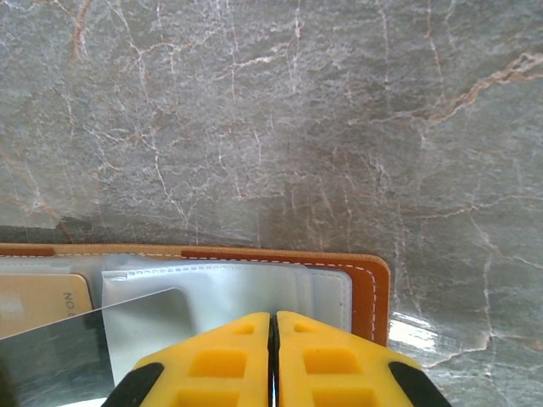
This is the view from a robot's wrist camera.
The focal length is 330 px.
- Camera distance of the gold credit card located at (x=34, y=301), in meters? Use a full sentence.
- The gold credit card located at (x=34, y=301) sits 0.098 m from the camera.
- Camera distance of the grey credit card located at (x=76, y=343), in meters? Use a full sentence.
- The grey credit card located at (x=76, y=343) sits 0.085 m from the camera.
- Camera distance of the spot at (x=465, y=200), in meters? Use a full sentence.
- The spot at (x=465, y=200) sits 0.079 m from the camera.
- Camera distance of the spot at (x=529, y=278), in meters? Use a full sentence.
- The spot at (x=529, y=278) sits 0.080 m from the camera.
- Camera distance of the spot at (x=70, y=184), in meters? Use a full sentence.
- The spot at (x=70, y=184) sits 0.104 m from the camera.
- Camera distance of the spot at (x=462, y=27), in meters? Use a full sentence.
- The spot at (x=462, y=27) sits 0.070 m from the camera.
